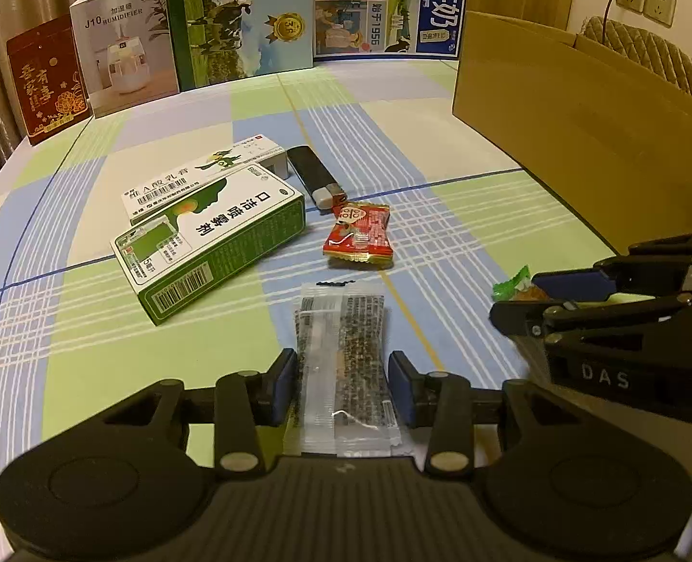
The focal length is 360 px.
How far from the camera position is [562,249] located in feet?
0.765

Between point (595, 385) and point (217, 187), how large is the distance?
0.750ft

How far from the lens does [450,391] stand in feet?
0.302

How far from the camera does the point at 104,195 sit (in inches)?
10.39

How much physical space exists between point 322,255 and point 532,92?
0.767ft

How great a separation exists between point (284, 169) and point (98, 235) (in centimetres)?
15.8

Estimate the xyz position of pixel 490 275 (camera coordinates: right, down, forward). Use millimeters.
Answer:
(91, -3, 215)

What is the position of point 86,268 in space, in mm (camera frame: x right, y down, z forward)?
(-185, -8, 209)

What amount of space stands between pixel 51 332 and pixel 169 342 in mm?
94

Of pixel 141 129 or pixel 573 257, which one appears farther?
pixel 141 129

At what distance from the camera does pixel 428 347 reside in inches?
7.11

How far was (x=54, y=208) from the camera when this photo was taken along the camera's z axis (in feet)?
0.832

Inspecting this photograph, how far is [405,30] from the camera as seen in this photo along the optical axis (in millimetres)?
494

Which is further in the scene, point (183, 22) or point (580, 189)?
point (183, 22)

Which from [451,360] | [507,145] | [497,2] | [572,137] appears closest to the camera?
[451,360]

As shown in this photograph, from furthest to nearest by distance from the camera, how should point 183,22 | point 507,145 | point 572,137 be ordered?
point 183,22 → point 507,145 → point 572,137

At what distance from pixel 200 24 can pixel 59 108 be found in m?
0.236

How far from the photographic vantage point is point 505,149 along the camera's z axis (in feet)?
1.044

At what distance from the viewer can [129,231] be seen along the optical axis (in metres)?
0.191

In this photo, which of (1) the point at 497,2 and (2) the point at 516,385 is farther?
(1) the point at 497,2

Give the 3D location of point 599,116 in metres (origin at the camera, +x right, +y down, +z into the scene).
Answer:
(0.191, -0.122, 0.201)

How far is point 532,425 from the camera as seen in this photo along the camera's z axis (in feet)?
0.223

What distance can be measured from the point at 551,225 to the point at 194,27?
478mm
